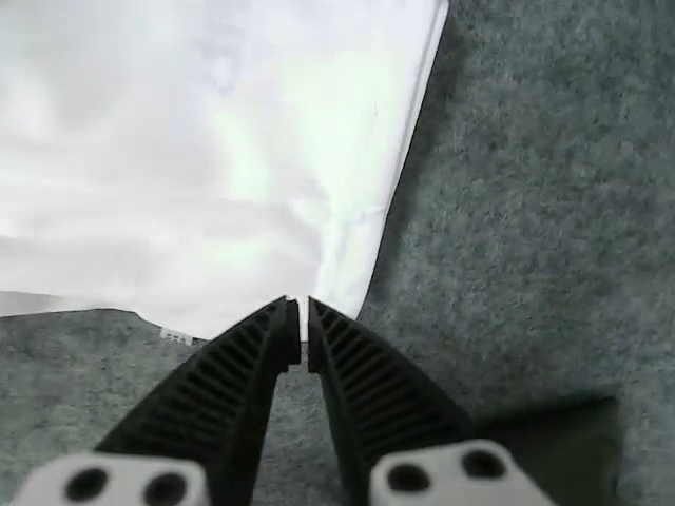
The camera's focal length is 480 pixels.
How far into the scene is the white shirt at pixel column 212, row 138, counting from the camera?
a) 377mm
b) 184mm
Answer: b
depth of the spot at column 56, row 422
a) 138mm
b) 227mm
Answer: b
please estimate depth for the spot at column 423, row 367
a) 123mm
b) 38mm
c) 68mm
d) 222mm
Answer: d
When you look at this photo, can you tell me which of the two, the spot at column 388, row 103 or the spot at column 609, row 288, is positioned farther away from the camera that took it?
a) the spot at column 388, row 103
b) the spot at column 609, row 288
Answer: b
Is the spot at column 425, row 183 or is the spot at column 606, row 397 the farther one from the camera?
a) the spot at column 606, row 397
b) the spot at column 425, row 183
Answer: a
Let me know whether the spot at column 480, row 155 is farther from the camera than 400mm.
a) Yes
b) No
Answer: b
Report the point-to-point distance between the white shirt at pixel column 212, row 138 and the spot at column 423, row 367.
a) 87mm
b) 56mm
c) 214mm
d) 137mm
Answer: d
